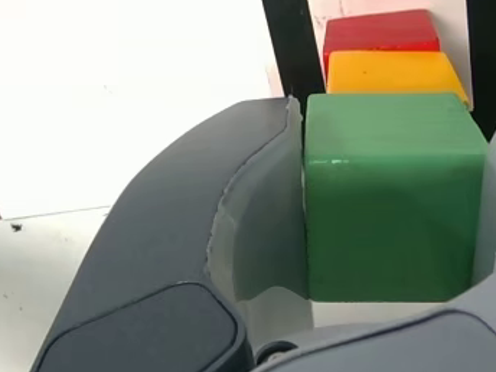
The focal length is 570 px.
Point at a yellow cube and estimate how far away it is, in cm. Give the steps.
Location: (358, 71)
Opposite edges: (331, 68), (458, 78)
Size in the image = sqrt((458 - 331)**2 + (78 - 68)**2) = 127 px
Physical size ~ 3.9 cm
Depth = focal length * physical size / size in the image = 570 * 3.9 / 127 = 17.5 cm
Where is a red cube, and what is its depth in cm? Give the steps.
Location: (407, 31)
Opposite edges: (323, 48), (432, 24)
Size in the image = sqrt((432 - 323)**2 + (48 - 24)**2) = 112 px
Physical size ~ 4.1 cm
Depth = focal length * physical size / size in the image = 570 * 4.1 / 112 = 20.9 cm
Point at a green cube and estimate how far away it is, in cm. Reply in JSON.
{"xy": [394, 162], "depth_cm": 11.0}
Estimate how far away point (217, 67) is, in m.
0.240
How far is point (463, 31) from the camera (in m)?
0.225
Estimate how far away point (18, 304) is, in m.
0.319
